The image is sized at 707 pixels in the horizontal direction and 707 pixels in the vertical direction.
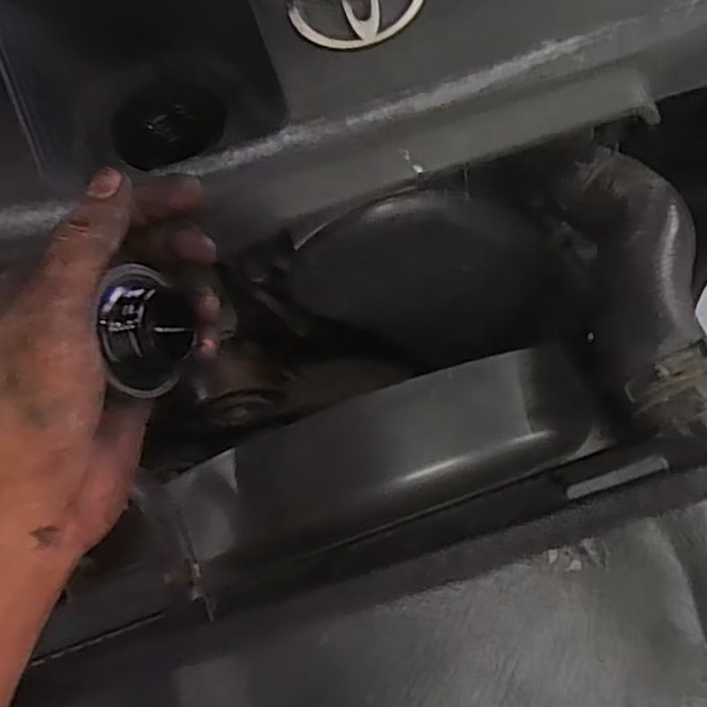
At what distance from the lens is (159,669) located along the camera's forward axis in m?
0.257

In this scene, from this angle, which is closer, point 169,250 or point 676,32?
point 169,250

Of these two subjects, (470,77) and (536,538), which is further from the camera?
(470,77)

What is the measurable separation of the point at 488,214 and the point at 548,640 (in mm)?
245

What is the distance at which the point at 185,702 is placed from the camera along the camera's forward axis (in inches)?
9.97

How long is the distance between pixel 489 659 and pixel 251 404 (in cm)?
27.7

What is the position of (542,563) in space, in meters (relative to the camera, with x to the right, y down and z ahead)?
(0.078, 0.087, 0.273)

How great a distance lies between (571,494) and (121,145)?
28.3 centimetres

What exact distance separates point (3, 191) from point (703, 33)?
0.359 metres

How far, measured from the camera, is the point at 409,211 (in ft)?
1.236

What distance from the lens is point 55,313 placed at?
0.219m

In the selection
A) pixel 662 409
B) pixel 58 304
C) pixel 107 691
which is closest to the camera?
pixel 58 304

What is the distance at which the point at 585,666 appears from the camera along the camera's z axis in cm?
26.1

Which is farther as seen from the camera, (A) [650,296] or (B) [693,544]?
(A) [650,296]

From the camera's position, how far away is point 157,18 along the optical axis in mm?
332

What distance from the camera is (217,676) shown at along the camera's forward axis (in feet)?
0.844

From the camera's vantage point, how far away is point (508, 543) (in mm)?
275

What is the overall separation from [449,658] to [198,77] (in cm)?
29.5

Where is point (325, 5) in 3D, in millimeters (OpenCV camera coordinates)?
(-13, -162, 310)

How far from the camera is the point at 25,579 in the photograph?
0.231m

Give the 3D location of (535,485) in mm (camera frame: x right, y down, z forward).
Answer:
(87, 63, 314)

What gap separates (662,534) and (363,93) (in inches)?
9.54

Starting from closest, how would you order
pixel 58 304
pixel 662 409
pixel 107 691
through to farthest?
1. pixel 58 304
2. pixel 107 691
3. pixel 662 409
